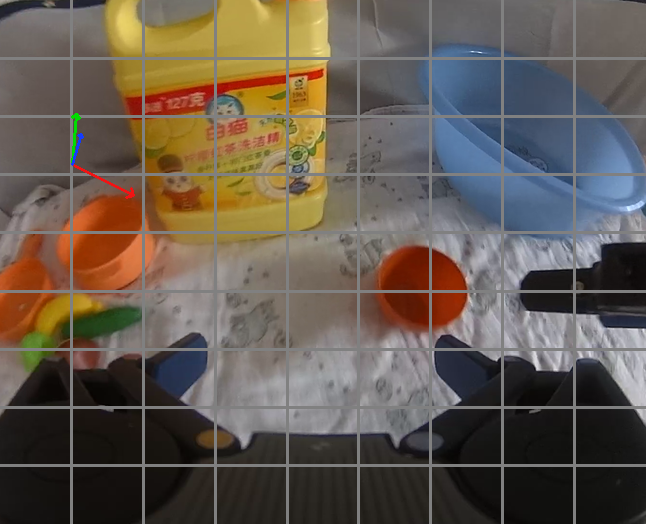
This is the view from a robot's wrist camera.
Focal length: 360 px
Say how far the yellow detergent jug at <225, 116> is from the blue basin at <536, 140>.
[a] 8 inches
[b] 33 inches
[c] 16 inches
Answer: c
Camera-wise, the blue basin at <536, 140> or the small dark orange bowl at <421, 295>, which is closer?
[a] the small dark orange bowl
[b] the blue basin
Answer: a
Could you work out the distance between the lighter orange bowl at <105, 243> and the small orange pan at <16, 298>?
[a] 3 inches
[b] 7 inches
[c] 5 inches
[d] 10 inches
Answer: c
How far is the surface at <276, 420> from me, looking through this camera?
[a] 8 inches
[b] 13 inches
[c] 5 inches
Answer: a
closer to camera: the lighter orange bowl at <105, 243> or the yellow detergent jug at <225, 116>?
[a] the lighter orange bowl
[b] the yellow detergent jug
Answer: b
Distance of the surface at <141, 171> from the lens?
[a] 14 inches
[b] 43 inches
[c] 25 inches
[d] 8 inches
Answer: a
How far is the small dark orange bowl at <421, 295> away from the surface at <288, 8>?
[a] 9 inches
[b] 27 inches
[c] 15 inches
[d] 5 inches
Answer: a
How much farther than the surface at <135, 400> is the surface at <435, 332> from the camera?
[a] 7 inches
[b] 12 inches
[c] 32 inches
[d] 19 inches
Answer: a
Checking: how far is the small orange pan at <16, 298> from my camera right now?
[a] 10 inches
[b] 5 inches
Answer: a
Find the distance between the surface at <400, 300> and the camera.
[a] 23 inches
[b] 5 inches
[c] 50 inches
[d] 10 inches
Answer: d
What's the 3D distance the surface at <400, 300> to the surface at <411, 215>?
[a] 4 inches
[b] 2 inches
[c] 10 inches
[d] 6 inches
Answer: a
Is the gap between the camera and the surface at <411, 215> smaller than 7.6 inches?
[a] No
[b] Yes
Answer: a
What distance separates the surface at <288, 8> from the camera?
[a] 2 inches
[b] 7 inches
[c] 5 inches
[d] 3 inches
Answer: b
